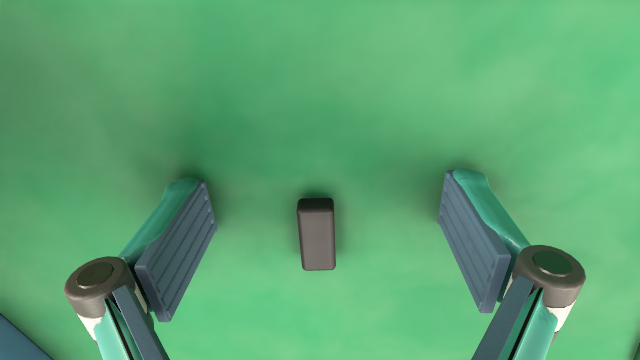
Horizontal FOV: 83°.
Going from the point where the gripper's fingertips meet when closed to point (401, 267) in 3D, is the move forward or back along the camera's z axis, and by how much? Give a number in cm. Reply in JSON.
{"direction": "forward", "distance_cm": 2.1}

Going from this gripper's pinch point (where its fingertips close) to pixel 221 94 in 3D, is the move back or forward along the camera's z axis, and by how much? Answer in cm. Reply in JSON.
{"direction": "back", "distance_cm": 2.0}

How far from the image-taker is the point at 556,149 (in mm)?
125

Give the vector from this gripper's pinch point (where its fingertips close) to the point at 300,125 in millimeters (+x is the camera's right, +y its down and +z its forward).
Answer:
(-8, -27, -14)

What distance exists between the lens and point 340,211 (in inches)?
5.56

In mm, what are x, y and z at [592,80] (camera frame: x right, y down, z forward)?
(85, -31, 112)

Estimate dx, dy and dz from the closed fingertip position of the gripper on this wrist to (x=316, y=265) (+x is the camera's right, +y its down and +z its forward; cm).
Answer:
(-0.3, 2.5, 0.9)

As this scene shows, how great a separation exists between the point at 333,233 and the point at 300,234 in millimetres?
13

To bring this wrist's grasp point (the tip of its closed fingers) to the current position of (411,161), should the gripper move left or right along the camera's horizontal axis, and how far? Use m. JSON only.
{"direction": "right", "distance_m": 0.032}

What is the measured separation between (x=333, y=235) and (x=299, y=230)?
0.013m

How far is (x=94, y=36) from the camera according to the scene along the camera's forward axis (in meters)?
0.107

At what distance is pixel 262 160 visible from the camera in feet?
0.424

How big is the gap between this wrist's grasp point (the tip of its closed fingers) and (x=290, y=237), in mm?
24

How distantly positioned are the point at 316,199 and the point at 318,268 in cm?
3.0

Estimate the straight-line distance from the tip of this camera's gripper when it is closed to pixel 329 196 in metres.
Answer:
0.004

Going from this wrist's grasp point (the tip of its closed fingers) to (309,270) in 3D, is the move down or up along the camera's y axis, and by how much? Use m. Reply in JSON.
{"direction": "down", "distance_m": 0.028}

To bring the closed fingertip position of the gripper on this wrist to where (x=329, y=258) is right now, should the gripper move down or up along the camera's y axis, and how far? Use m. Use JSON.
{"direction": "down", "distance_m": 0.022}

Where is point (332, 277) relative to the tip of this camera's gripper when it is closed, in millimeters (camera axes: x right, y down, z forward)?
(4, 35, 25)

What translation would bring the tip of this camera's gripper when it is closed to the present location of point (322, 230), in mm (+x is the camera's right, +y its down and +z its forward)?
(0, 10, -1)

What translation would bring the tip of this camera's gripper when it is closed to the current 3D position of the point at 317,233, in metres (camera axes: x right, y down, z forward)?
(-0.002, 0.011, -0.001)
